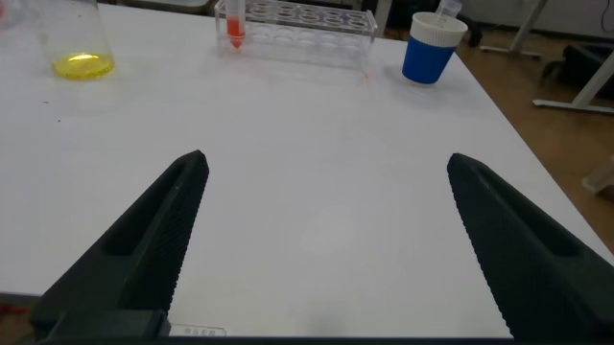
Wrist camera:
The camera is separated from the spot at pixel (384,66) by 21 inches.
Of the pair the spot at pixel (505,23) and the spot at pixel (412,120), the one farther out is the spot at pixel (505,23).
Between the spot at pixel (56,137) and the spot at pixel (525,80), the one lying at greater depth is the spot at pixel (525,80).
